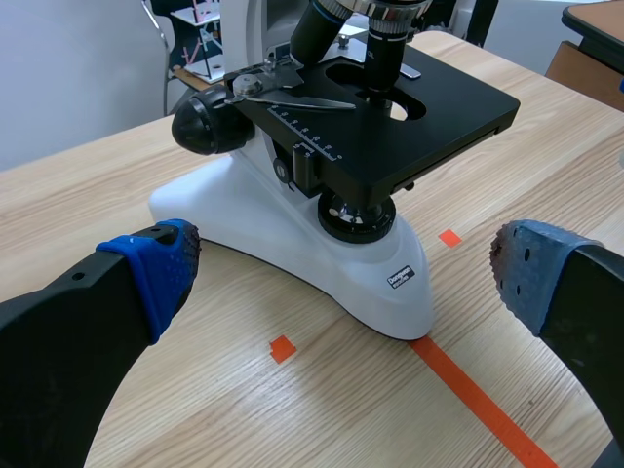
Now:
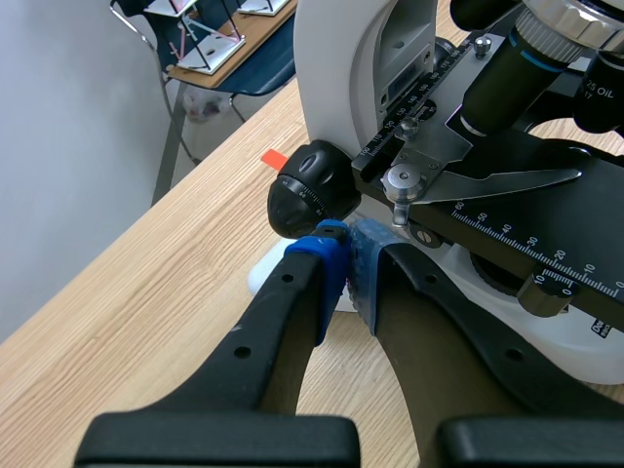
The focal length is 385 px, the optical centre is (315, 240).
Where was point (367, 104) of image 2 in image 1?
[256, 54]
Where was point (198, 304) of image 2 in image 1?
[105, 214]
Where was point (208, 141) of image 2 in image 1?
hidden
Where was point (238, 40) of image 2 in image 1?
hidden
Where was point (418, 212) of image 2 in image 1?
[251, 107]
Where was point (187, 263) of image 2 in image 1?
[111, 184]
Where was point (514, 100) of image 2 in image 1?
[312, 41]
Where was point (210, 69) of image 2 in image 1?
[210, 79]
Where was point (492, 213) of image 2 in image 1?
[292, 114]
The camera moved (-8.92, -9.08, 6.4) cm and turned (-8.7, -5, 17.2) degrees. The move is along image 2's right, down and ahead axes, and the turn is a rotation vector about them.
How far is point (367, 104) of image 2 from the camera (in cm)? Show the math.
In image 1: (256, 54)
Lens distortion: small
Without the rotation = (256, 54) rotated by (8.7, 5, -17.2) degrees = (221, 4)
Shift in x = 221 - 367 = -146 px
Pixels from centre = 221 - 315 = -94 px
Depth = (focal length · move right - pixels from centre · move ahead) / shift = (385 · (-8.92) - (-94) · 6.4) / (-146) = (-3434.2 - (-601.6)) / (-146) = -2832.6 / (-146) = 19.4 cm
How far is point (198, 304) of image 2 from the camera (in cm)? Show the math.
In image 1: (105, 214)
Lens distortion: small
Without the rotation = (105, 214) rotated by (8.7, 5, -17.2) degrees = (138, 214)
Shift in y = 214 - 304 = -90 px
Pixels from centre = 214 - 240 = -26 px
Depth = (focal length · move down - pixels from centre · move ahead) / shift = (385 · (-9.08) - (-26) · 6.4) / (-90) = (-3495.8 - (-166.4)) / (-90) = -3329.4 / (-90) = 37.0 cm
